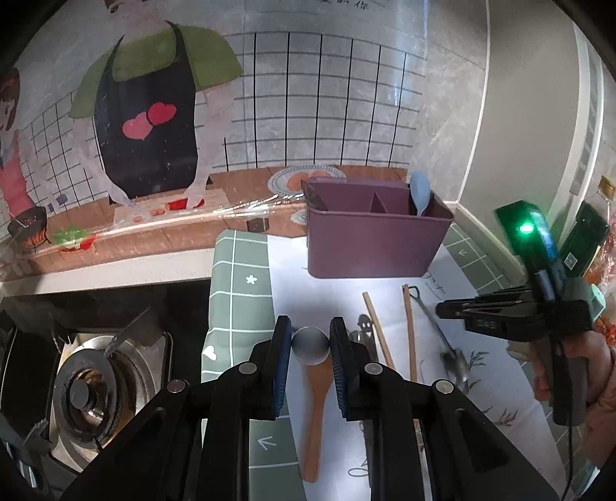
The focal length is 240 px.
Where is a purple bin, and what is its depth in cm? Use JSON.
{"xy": [364, 227], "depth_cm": 25.9}
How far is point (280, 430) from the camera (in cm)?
17.0
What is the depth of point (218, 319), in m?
0.24
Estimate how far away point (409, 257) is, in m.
0.29
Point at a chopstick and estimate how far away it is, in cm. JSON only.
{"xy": [366, 296], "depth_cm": 29.4}
